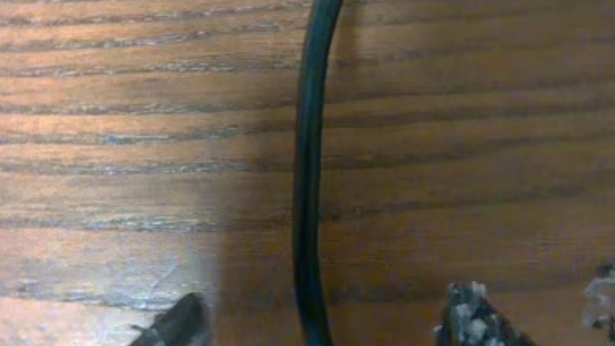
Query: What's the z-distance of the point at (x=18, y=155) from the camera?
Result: 4.4 in
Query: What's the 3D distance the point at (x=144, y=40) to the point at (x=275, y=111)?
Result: 1.3 in
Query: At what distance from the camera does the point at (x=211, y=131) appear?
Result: 4.3 in
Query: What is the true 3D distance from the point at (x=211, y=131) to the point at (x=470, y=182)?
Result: 2.2 in
